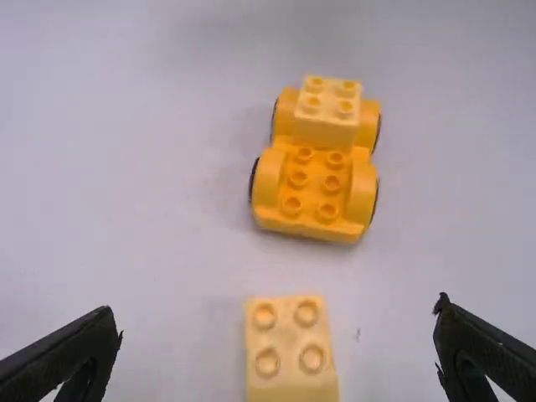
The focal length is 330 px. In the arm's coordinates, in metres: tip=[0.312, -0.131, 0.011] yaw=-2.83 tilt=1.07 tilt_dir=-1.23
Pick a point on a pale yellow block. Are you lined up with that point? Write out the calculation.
Pale yellow block: at (325, 126)
Where the gripper would land if it went straight down: (280, 345)
Error right in the picture ~ 0.024 m
Error up in the picture ~ 0.097 m
Picture right, in the arm's axes = (cos(yaw), sin(yaw)) = (cos(-2.83), sin(-2.83)) = (-0.952, -0.307)
Picture up, in the arm's axes = (-sin(yaw), cos(yaw)) = (0.307, -0.952)
Move = error right * picture right + error up * picture up = 0.024 * (-0.952, -0.307) + 0.097 * (0.307, -0.952) = (0.007, -0.100) m
Goal = tip + move = (0.312, -0.131) + (0.007, -0.100) = (0.319, -0.231) m
Distance to move = sqrt(0.007**2 + (-0.100)**2) = 0.100 m
Lined up (within 0.02 m)? 0.100 >= 0.02, so no
